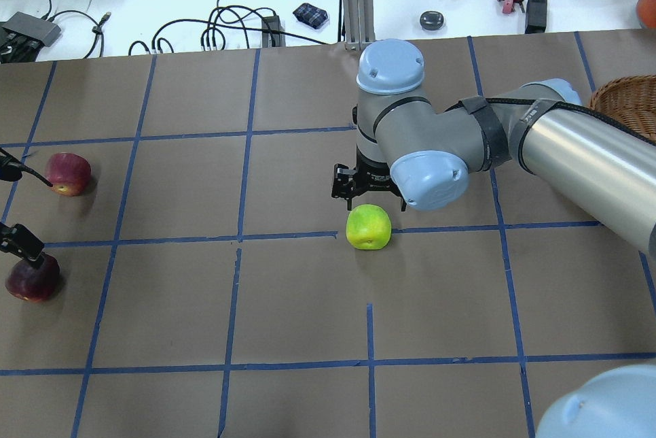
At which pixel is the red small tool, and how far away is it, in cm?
(507, 2), 120.3 cm
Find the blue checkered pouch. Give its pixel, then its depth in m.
(315, 17), 1.208 m
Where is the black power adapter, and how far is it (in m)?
(536, 7), 1.176 m
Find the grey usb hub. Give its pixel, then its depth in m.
(20, 39), 1.229 m
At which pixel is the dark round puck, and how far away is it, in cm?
(431, 20), 117.8 cm
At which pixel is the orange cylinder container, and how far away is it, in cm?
(652, 11), 110.8 cm
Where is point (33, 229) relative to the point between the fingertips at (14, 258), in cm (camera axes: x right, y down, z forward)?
-6.6, -5.1, 14.3
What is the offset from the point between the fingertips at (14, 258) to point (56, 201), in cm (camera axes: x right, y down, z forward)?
-3.4, -10.7, 16.3
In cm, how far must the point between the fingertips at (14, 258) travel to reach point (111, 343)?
20.7
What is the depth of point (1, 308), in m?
0.865
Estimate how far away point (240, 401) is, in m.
0.771
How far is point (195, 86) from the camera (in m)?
1.051
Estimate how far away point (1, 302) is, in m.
0.868
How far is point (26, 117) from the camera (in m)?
1.045
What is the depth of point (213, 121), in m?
1.013
